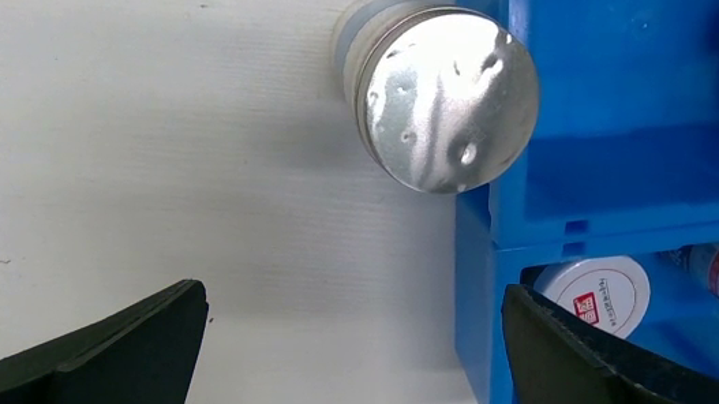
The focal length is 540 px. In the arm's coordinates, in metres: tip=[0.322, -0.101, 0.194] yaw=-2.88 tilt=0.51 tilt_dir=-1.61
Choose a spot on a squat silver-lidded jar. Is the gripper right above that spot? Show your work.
Squat silver-lidded jar: pixel (439, 82)
Spot straight below the gripper: (313, 144)
Gap right in the picture ≈ 0.032 m
Gap up in the picture ≈ 0.053 m
Picture right, in the arm's axes = (cos(yaw), sin(yaw)) = (cos(-2.88), sin(-2.88)) = (-0.966, -0.259)
Picture up, in the arm's axes = (-sin(yaw), cos(yaw)) = (0.259, -0.966)
Move = gap right · picture right + gap up · picture up = 0.032 · (-0.966, -0.259) + 0.053 · (0.259, -0.966) = (-0.017, -0.059) m
New position = tip + move = (0.322, -0.101) + (-0.017, -0.059) = (0.305, -0.160) m
Distance to move = √((-0.017)² + (-0.059)²) = 0.061 m
Lined up (within 0.02 m)? 0.061 ≥ 0.02, so no
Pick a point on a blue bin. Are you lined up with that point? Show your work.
Blue bin: pixel (667, 146)
Spot straight below the gripper: (313, 144)
Gap right in the picture ≈ 0.200 m
Gap up in the picture ≈ 0.001 m
Picture right, in the arm's axes = (cos(yaw), sin(yaw)) = (cos(-2.88), sin(-2.88)) = (-0.966, -0.259)
Picture up, in the arm's axes = (-sin(yaw), cos(yaw)) = (0.259, -0.966)
Move = gap right · picture right + gap up · picture up = 0.200 · (-0.966, -0.259) + 0.001 · (0.259, -0.966) = (-0.193, -0.053) m
New position = tip + move = (0.322, -0.101) + (-0.193, -0.053) = (0.129, -0.154) m
Distance to move = √((-0.193)² + (-0.053)²) = 0.200 m
Lined up (within 0.02 m)? 0.200 ≥ 0.02, so no
